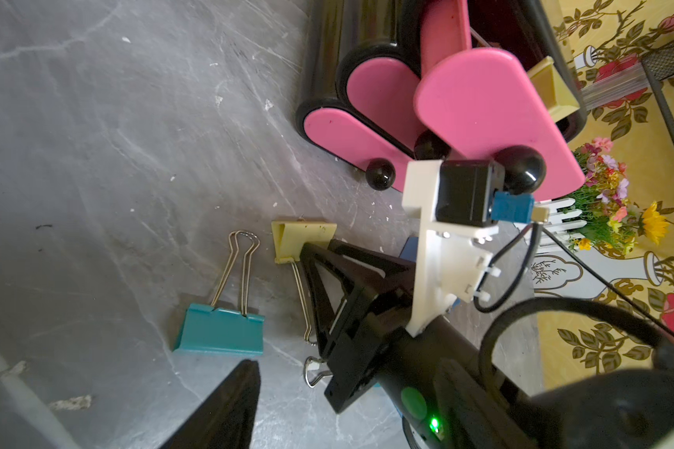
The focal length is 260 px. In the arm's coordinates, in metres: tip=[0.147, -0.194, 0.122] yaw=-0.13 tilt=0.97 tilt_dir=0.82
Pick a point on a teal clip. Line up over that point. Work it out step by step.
Teal clip: pixel (220, 330)
Going straight down, the gripper lands at: (241, 343)
Offset right in the picture ~ -0.012 m
Offset up in the picture ~ 0.008 m
Picture right, in the arm's axes = (cos(yaw), sin(yaw)) = (cos(-0.13), sin(-0.13)) = (0.992, -0.130)
Picture up, in the arm's axes = (-sin(yaw), cos(yaw)) = (0.130, 0.992)
Move = offset right * picture right + offset up * picture up = -0.012 * (0.992, -0.130) + 0.008 * (0.130, 0.992) = (-0.011, 0.009) m
Goal = tip + move = (0.147, -0.194) + (-0.011, 0.009) = (0.136, -0.185) m
Distance to move = sqrt((-0.011)**2 + 0.009**2) = 0.014 m
Lined up already (within 0.02 m)? 0.014 < 0.02, so yes
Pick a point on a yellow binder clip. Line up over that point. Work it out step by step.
Yellow binder clip: pixel (551, 89)
Going straight down, the gripper lands at: (241, 343)
Offset right in the picture ~ 0.097 m
Offset up in the picture ~ 0.129 m
Picture right, in the arm's axes = (cos(yaw), sin(yaw)) = (cos(-0.13), sin(-0.13)) = (0.992, -0.130)
Picture up, in the arm's axes = (-sin(yaw), cos(yaw)) = (0.130, 0.992)
Move = offset right * picture right + offset up * picture up = 0.097 * (0.992, -0.130) + 0.129 * (0.130, 0.992) = (0.113, 0.115) m
Goal = tip + move = (0.147, -0.194) + (0.113, 0.115) = (0.260, -0.079) m
Distance to move = sqrt(0.113**2 + 0.115**2) = 0.161 m
Lined up already (within 0.02 m)? 0.161 >= 0.02, so no
